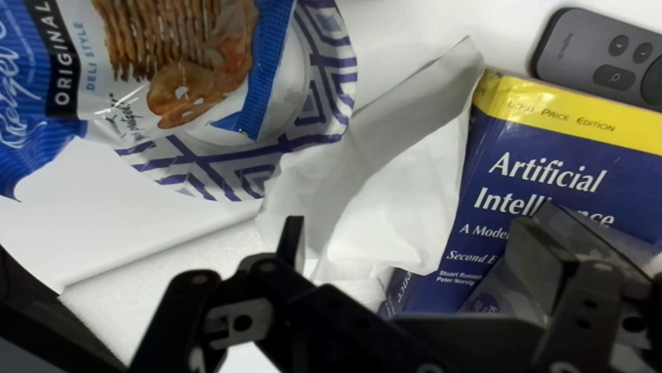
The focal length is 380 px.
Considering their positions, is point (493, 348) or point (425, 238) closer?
point (493, 348)

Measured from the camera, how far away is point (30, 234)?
274mm

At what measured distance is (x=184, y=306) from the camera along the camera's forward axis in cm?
9.6

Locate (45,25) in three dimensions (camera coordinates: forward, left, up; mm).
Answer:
(143, 108, 61)

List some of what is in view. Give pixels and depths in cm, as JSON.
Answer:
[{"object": "blue book", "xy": [548, 165], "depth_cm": 24.3}, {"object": "white cloth", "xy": [397, 207], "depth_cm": 21.8}, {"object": "purple-and-white plate", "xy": [331, 99], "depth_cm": 22.0}, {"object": "blue pretzel bag", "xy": [180, 67], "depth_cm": 17.2}]

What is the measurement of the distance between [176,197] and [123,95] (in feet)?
0.379

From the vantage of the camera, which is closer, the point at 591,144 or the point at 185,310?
the point at 185,310

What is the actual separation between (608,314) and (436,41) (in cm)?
19.4

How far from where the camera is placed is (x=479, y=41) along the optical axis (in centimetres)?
24.2

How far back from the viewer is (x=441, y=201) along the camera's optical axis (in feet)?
0.726

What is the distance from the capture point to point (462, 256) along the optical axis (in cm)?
27.1

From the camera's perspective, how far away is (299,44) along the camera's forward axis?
23.1 centimetres

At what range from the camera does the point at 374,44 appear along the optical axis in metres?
0.236

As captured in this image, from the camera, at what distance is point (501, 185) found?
0.807ft

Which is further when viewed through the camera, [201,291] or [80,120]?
[80,120]

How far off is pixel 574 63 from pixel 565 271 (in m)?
0.185

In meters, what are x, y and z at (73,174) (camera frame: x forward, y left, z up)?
(0.255, 0.175, 0.009)

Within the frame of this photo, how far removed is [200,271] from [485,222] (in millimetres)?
206
